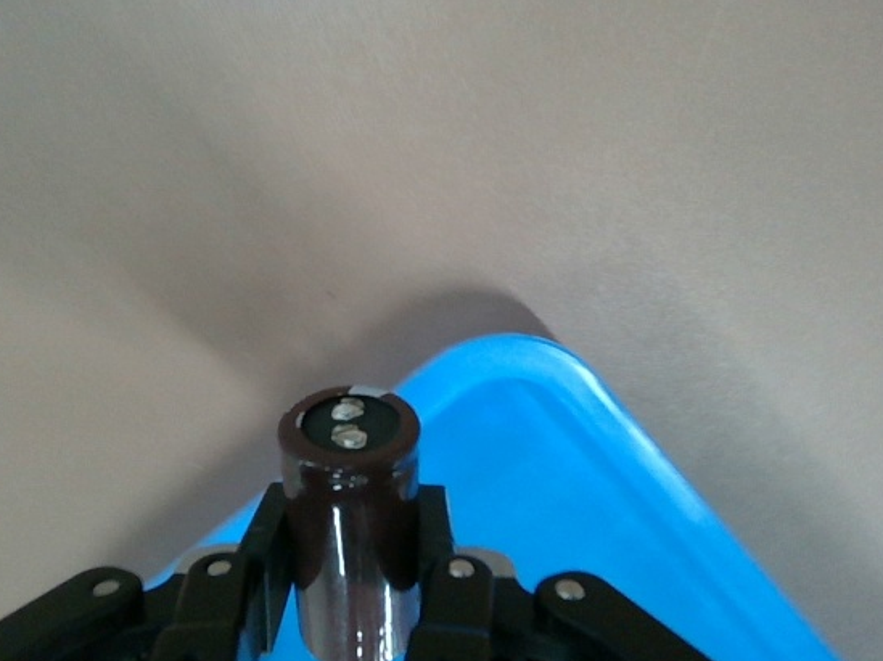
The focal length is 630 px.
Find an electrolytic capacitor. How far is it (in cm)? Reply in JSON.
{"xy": [348, 439], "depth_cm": 12.7}
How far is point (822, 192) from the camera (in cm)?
21.0
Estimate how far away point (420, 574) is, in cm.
12.3
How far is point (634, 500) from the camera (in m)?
0.229
